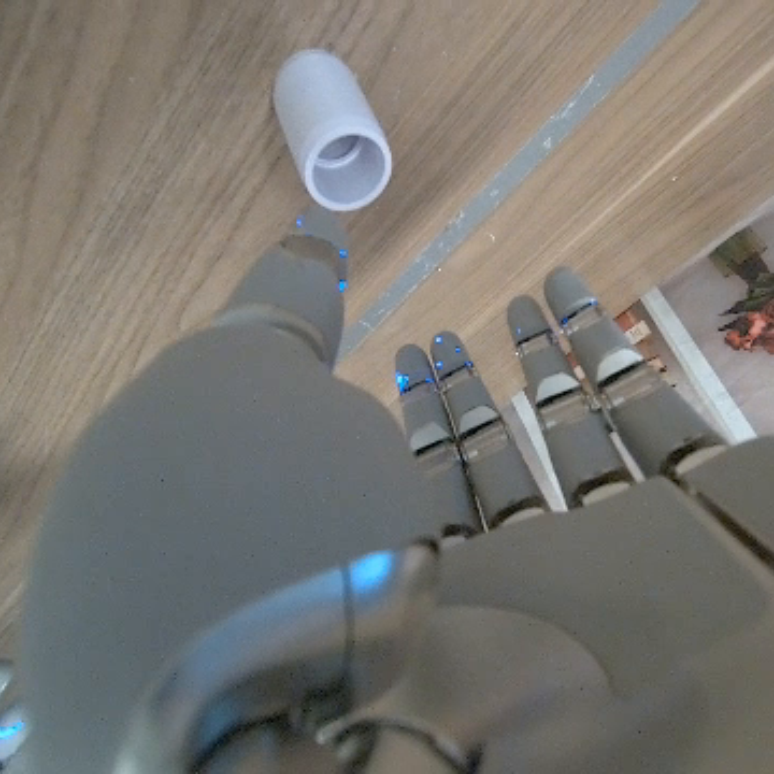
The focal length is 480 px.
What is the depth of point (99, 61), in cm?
15.3
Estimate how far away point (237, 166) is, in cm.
20.0
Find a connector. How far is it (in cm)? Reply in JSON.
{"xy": [332, 130], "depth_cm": 15.9}
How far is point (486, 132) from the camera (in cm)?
24.1
